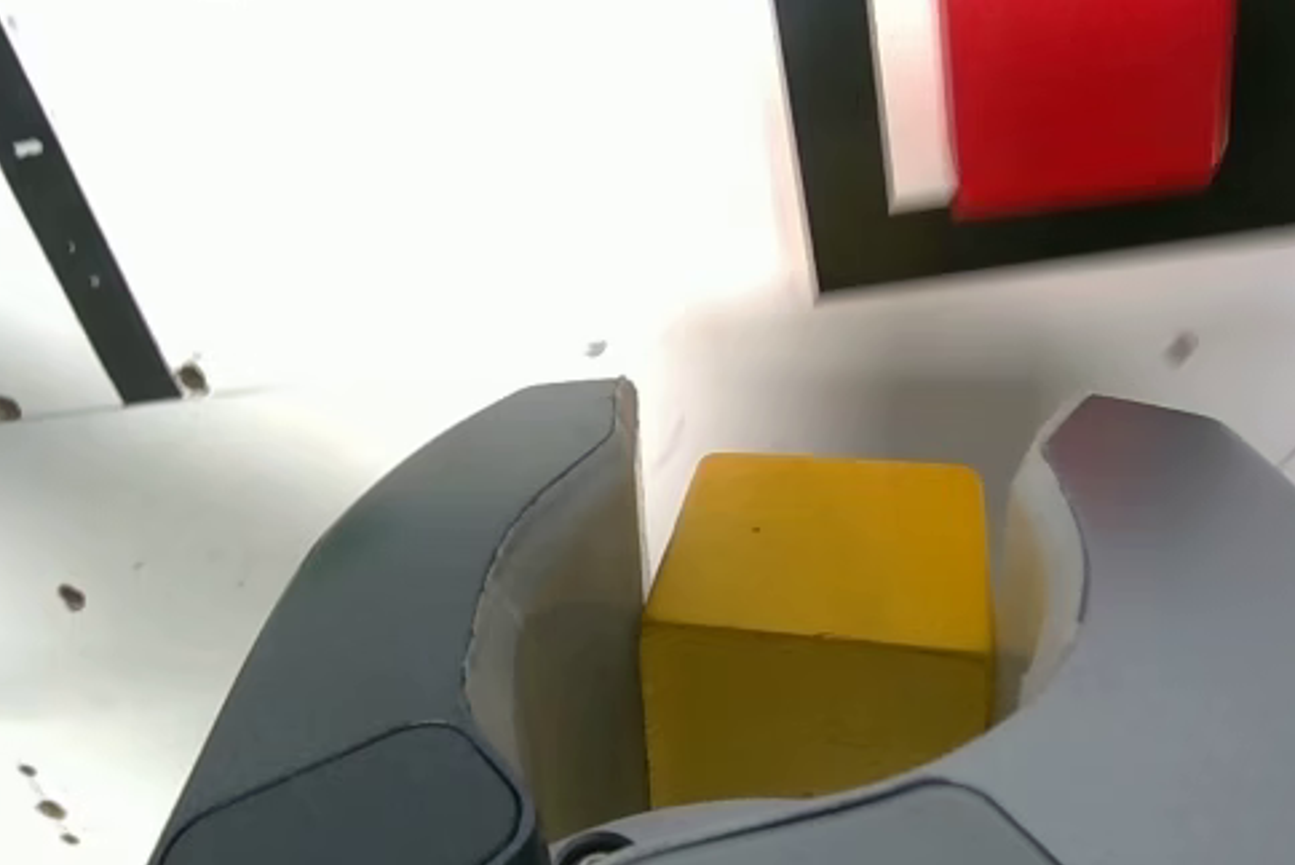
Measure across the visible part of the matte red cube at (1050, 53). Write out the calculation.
True size ≈ 4.1 cm
Edge pixels: (946, 61), (1231, 41)
Size in pixels = √((1231 − 946)² + (61 − 41)²) = 286 px
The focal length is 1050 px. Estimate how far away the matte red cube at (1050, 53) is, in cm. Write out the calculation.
Distance from the camera = focal length × true size ÷ size in pixels = 1050 × 4.1 ÷ 286 = 15.1 cm
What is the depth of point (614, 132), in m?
0.219
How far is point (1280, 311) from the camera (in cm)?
20.9
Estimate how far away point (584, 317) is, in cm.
24.2
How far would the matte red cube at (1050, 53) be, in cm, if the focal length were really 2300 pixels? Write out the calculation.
Distance from the camera = focal length × true size ÷ size in pixels = 2300 × 4.1 ÷ 286 = 33.0 cm
